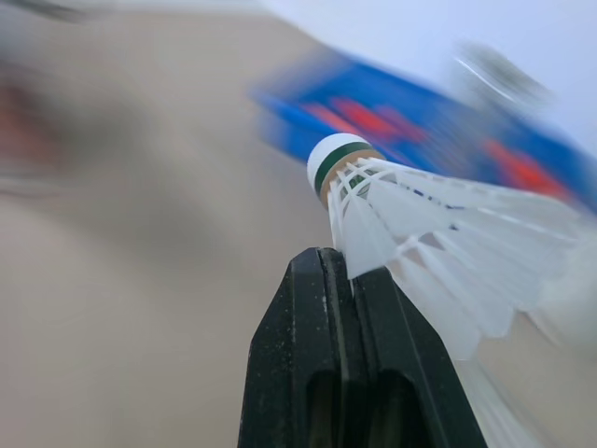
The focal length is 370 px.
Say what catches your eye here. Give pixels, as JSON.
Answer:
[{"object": "shuttlecock", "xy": [410, 219]}]

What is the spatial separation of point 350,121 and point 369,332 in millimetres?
400

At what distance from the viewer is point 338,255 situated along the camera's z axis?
0.256 ft

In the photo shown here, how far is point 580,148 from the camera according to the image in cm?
44.1

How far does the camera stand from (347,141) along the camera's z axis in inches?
4.56

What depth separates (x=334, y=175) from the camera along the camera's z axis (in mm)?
108

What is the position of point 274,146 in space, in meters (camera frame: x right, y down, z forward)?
(-0.028, -0.092, 0.419)

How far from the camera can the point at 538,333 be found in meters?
0.30

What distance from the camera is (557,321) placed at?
29.6cm

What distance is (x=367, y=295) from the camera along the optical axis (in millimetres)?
66

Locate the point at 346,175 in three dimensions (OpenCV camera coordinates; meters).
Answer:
(0.014, -0.015, 0.105)

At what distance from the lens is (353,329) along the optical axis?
0.06 m
